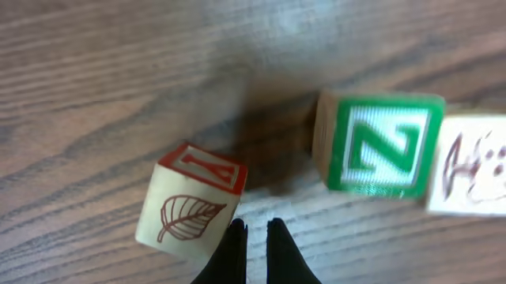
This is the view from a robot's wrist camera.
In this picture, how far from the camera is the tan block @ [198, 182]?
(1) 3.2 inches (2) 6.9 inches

(1)

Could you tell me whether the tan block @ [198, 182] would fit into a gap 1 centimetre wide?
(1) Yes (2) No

(2)

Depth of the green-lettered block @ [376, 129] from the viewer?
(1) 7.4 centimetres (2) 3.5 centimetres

(1)

